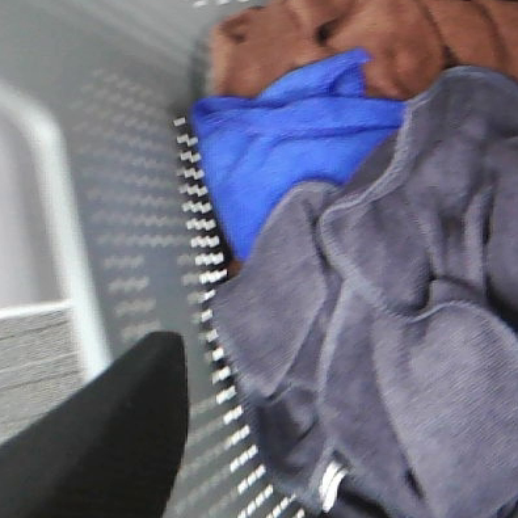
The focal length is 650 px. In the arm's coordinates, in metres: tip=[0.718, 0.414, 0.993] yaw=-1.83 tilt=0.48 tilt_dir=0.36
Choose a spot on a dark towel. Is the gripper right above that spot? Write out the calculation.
Dark towel: pixel (462, 312)
Spot straight below the gripper: (457, 289)
Offset right in the image ≈ 0.004 m
Offset up in the image ≈ -0.009 m
Image right, in the arm's axes = (cos(yaw), sin(yaw)) = (cos(-1.83), sin(-1.83)) = (-0.256, -0.967)
Image up, in the arm's axes = (-sin(yaw), cos(yaw)) = (0.967, -0.256)
Move = offset right × image right + offset up × image up = 0.004 × (-0.256, -0.967) + (-0.009) × (0.967, -0.256) = (-0.010, -0.002) m
New position = tip + move = (0.718, 0.414) + (-0.010, -0.002) = (0.708, 0.412) m
Length of the move = √((-0.010)² + (-0.002)²) = 0.010 m
Lined up (within 0.02 m)? 0.010 < 0.02, so yes
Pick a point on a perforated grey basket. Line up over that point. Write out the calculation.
Perforated grey basket: pixel (106, 118)
Spot straight below the gripper: (457, 289)
Offset right in the image ≈ -0.164 m
Offset up in the image ≈ 0.076 m
Image right, in the arm's axes = (cos(yaw), sin(yaw)) = (cos(-1.83), sin(-1.83)) = (-0.256, -0.967)
Image up, in the arm's axes = (-sin(yaw), cos(yaw)) = (0.967, -0.256)
Move = offset right × image right + offset up × image up = -0.164 × (-0.256, -0.967) + 0.076 × (0.967, -0.256) = (0.115, 0.139) m
New position = tip + move = (0.718, 0.414) + (0.115, 0.139) = (0.833, 0.553) m
Length of the move = √(0.115² + 0.139²) = 0.180 m
Lined up before moving (within 0.02 m)? 0.180 ≥ 0.02, so no
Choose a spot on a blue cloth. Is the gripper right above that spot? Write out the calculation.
Blue cloth: pixel (289, 143)
Spot straight below the gripper: (457, 289)
Offset right in the image ≈ -0.089 m
Offset up in the image ≈ 0.070 m
Image right, in the arm's axes = (cos(yaw), sin(yaw)) = (cos(-1.83), sin(-1.83)) = (-0.256, -0.967)
Image up, in the arm's axes = (-sin(yaw), cos(yaw)) = (0.967, -0.256)
Move = offset right × image right + offset up × image up = -0.089 × (-0.256, -0.967) + 0.070 × (0.967, -0.256) = (0.090, 0.068) m
New position = tip + move = (0.718, 0.414) + (0.090, 0.068) = (0.808, 0.482) m
Length of the move = √(0.090² + 0.068²) = 0.113 m
Lined up (within 0.02 m)? 0.113 ≥ 0.02, so no
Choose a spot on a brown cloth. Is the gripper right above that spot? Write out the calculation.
Brown cloth: pixel (462, 25)
Spot straight below the gripper: (457, 289)
Offset right in the image ≈ -0.003 m
Offset up in the image ≈ 0.129 m
Image right, in the arm's axes = (cos(yaw), sin(yaw)) = (cos(-1.83), sin(-1.83)) = (-0.256, -0.967)
Image up, in the arm's axes = (-sin(yaw), cos(yaw)) = (0.967, -0.256)
Move = offset right × image right + offset up × image up = -0.003 × (-0.256, -0.967) + 0.129 × (0.967, -0.256) = (0.126, -0.030) m
New position = tip + move = (0.718, 0.414) + (0.126, -0.030) = (0.844, 0.384) m
Length of the move = √(0.126² + (-0.030)²) = 0.130 m
Lined up (within 0.02 m)? 0.130 ≥ 0.02, so no
